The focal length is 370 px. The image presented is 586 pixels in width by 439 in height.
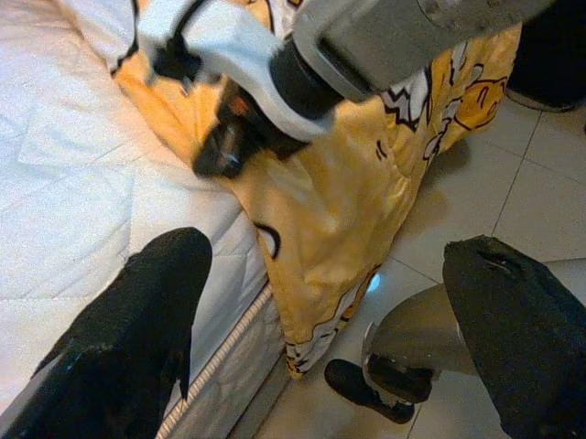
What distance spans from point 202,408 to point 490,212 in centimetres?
92.7

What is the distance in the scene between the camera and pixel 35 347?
0.223m

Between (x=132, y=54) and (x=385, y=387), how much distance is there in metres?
0.463

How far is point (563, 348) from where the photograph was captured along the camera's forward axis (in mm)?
61

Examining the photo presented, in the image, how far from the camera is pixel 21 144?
296 millimetres

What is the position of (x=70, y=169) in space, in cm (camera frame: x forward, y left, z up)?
(28.7, 17.6, 4.0)

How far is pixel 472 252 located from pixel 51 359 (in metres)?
0.087

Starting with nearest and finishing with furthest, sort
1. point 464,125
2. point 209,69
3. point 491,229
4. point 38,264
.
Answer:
point 209,69, point 38,264, point 464,125, point 491,229

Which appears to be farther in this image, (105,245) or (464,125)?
(464,125)

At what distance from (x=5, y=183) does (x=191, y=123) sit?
0.474 ft

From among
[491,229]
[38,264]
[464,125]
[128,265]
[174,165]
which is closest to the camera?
[128,265]

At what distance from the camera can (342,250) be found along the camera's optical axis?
15.32 inches

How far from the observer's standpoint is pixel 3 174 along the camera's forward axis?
0.281 m

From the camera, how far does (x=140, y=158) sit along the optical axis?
0.969ft

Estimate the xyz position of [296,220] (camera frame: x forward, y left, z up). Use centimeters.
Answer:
(30.8, 0.0, 0.0)

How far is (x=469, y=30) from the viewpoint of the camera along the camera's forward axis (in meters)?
0.154

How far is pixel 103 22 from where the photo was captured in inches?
12.99

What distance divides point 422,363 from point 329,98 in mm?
318

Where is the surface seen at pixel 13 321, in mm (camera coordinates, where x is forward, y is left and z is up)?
(228, 174, -62)

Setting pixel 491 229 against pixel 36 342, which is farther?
pixel 491 229

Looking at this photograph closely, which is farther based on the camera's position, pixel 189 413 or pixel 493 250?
pixel 189 413

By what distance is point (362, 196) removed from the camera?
0.404 metres

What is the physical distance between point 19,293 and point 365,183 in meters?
0.315
